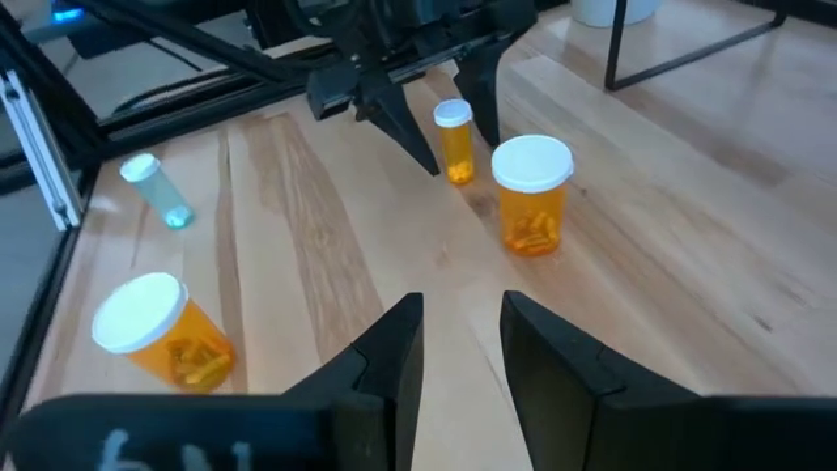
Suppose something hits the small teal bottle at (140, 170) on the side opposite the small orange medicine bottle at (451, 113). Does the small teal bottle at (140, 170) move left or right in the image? right
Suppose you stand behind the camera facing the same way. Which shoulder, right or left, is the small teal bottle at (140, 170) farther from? right
